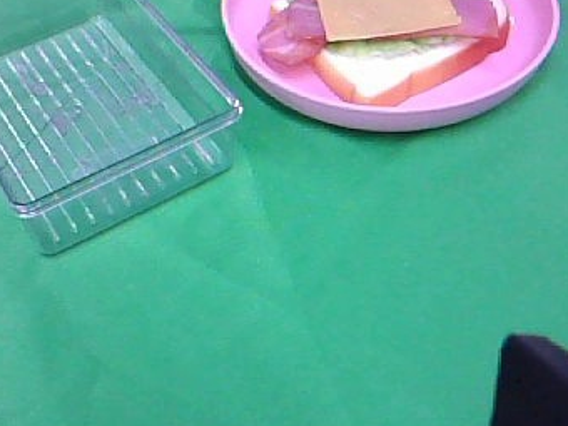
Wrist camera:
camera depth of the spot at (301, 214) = 457 mm
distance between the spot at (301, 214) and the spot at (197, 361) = 104 mm
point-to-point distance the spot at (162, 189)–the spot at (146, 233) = 26 mm
